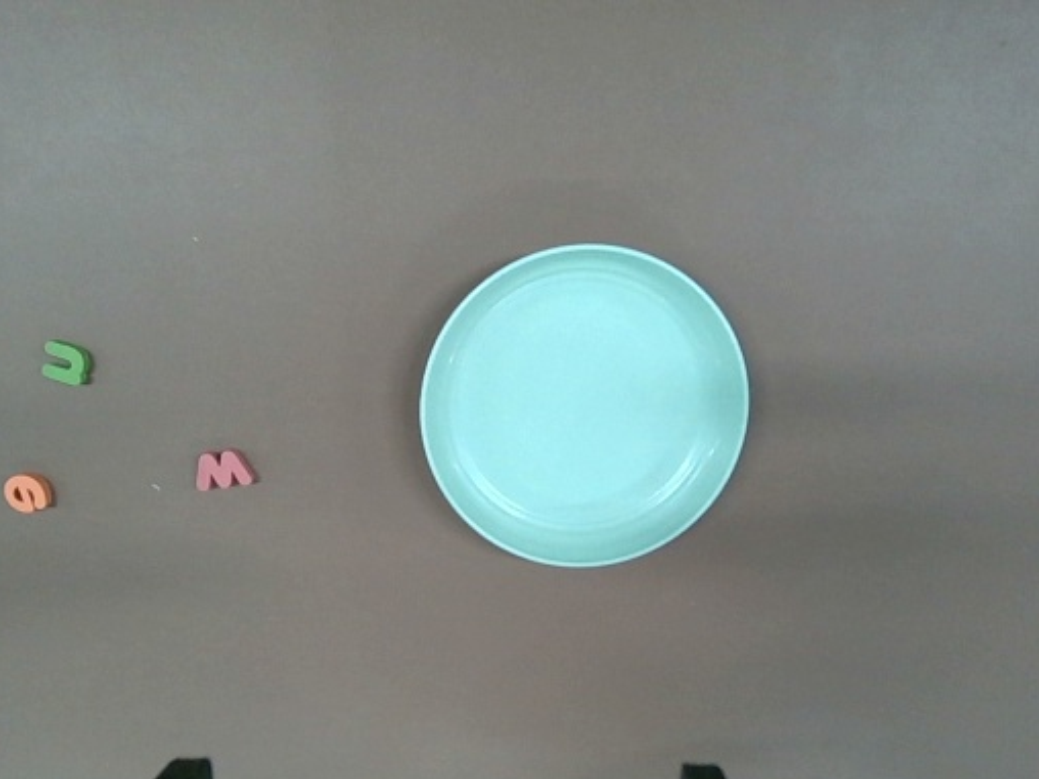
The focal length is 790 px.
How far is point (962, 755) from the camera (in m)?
0.592
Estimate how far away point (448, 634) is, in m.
0.553
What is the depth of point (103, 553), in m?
0.528
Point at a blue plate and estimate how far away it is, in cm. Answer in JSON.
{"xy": [585, 399], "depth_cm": 49.5}
